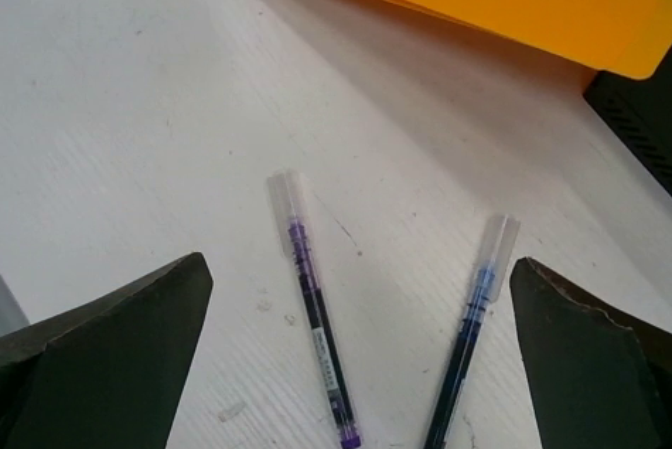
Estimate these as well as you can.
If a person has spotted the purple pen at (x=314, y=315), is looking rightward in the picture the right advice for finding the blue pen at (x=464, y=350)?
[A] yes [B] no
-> A
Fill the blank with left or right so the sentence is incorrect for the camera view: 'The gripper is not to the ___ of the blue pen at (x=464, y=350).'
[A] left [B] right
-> A
